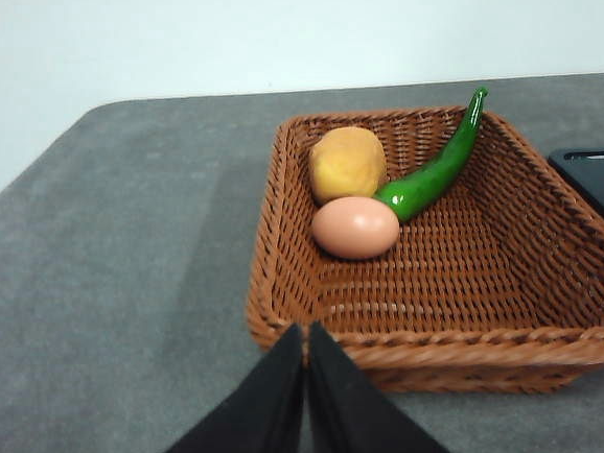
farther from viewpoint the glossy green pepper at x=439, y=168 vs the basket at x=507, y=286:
glossy green pepper
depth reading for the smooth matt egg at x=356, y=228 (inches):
12.2
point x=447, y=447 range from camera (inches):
8.8
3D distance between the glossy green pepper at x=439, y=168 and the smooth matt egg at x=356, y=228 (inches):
4.4
